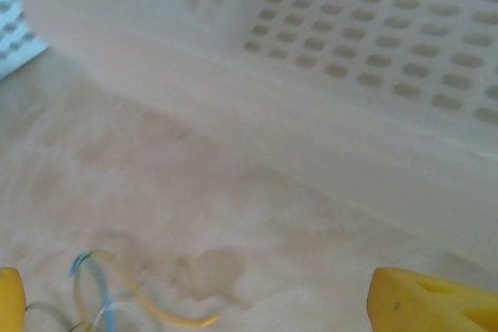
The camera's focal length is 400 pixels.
Seen from the gripper's frame, the fingertips reach the white basket located at (332, 33) by moving 6.6 centimeters to the right, 3.5 centimeters up and 12.4 centimeters forward.
